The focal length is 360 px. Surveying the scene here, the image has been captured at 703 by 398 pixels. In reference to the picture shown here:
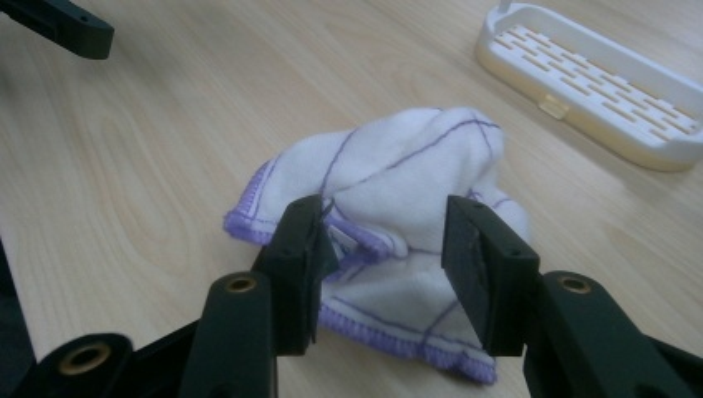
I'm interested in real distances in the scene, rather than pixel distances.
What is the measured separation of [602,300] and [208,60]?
273 mm

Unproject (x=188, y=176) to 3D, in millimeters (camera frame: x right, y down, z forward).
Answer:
(-91, -12, 201)

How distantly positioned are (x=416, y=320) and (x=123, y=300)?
0.133 meters

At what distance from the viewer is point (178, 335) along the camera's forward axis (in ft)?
0.209

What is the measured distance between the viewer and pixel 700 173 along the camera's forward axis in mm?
220

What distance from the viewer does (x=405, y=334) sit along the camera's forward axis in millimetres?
112

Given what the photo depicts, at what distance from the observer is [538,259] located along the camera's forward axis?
6.9cm

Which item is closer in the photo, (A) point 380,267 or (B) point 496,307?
(B) point 496,307

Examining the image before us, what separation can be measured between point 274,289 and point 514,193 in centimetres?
17.4

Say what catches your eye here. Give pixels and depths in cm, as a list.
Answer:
- cloth [398, 166]: 11.4 cm

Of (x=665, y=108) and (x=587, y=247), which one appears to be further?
(x=665, y=108)

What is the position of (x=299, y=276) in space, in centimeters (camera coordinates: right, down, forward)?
(-1.0, 1.5, 7.0)

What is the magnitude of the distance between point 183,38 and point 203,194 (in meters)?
0.150

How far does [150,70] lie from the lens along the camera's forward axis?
250 mm

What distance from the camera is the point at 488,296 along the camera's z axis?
0.243 ft

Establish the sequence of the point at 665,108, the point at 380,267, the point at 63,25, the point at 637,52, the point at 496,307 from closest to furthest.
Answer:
the point at 496,307 → the point at 380,267 → the point at 63,25 → the point at 665,108 → the point at 637,52

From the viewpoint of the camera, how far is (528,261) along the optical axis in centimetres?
6.9

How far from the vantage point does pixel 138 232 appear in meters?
0.180
